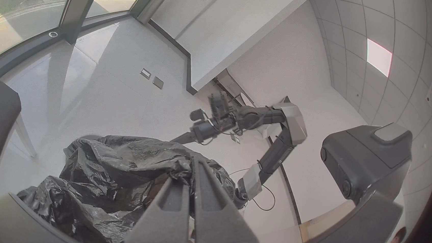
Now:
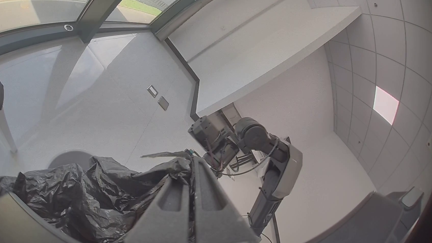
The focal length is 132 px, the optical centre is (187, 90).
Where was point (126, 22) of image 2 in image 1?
[107, 14]
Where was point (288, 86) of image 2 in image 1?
[279, 46]
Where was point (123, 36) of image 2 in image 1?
[107, 28]
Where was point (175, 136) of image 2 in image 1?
[175, 112]
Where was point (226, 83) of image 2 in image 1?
[216, 53]
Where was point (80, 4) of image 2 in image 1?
[56, 8]
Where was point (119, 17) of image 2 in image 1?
[99, 10]
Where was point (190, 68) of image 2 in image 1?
[178, 44]
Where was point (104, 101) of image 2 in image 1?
[102, 92]
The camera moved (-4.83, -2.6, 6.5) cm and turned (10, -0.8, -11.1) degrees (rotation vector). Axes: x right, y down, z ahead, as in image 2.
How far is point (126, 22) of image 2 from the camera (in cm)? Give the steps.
Match in image 1: (107, 14)
Lens distortion: too large to triangulate
Depth by eye: about 140.3 cm
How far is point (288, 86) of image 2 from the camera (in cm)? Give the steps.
Match in image 1: (279, 46)
Lens distortion: too large to triangulate
Depth by eye: about 245.9 cm
